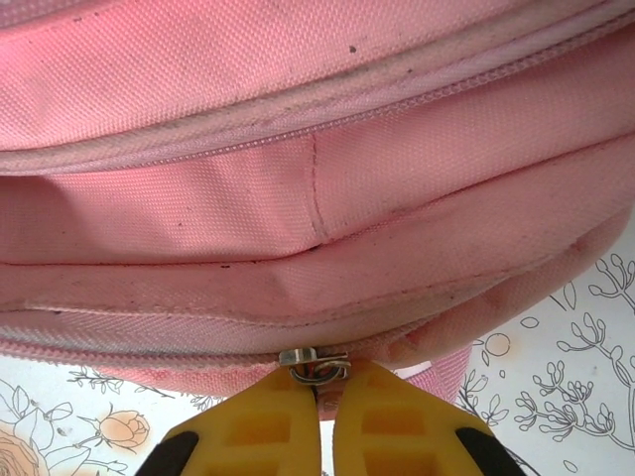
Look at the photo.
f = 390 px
Could you estimate how far the point at (439, 107) is from the camera, in mm?
Answer: 93 mm
Could you estimate how far the point at (99, 422) is from the camera, in mm?
Answer: 148 mm
Could you estimate how far the point at (454, 227) is from the camera, in mm?
Answer: 96 mm
Could you estimate how far the point at (279, 387) is from the camera, in mm?
Answer: 79 mm
